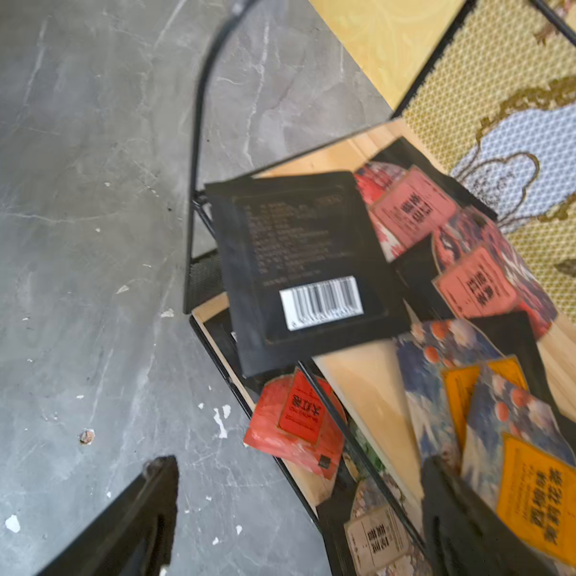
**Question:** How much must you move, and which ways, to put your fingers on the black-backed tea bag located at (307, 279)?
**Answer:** Right 0.005 m, then up 0.027 m, then forward 0.070 m.

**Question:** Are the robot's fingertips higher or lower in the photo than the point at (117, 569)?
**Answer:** Higher.

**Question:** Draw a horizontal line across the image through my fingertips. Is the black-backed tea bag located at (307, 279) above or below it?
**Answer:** Above.

